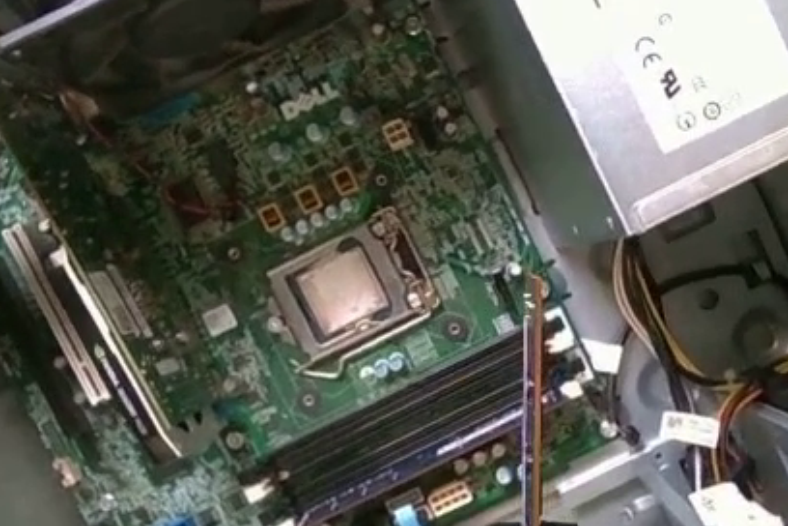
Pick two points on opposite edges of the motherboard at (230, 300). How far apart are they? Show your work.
Actual size ≈ 24.4 cm
Endpoints: (23, 399), (501, 172)
Size in pixels = √((501 − 23)² + (399 − 172)²) = 529 px
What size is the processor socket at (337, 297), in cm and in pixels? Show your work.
Actual size ≈ 6.6 cm
Endpoints: (286, 323), (417, 257)
Size in pixels = √((417 − 286)² + (323 − 257)²) = 147 px
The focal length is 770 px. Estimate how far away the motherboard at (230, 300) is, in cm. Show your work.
Depth = focal length × actual size ÷ size in pixels = 770 × 24.4 ÷ 529 = 35.5 cm
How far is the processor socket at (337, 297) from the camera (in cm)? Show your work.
Depth = focal length × actual size ÷ size in pixels = 770 × 6.6 ÷ 147 = 34.6 cm
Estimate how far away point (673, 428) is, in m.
0.334
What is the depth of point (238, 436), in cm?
35.3
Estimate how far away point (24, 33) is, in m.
0.201
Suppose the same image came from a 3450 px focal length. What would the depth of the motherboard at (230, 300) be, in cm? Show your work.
Depth = focal length × actual size ÷ size in pixels = 3450 × 24.4 ÷ 529 = 159.1 cm
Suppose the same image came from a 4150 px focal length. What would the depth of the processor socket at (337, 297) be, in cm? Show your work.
Depth = focal length × actual size ÷ size in pixels = 4150 × 6.6 ÷ 147 = 186.3 cm
